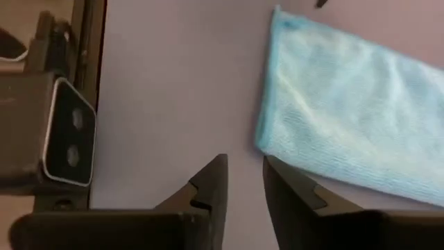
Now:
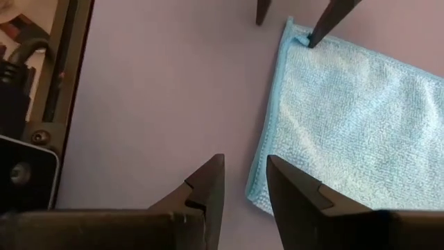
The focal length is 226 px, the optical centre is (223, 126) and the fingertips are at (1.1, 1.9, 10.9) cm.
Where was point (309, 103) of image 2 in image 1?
[300, 71]
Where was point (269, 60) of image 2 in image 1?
[262, 38]
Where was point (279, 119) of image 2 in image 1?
[277, 84]
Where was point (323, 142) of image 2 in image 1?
[314, 103]
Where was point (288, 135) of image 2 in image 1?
[286, 96]
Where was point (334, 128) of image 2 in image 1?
[322, 92]
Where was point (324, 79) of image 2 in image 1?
[310, 53]
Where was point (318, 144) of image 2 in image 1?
[310, 105]
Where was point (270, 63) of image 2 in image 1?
[264, 41]
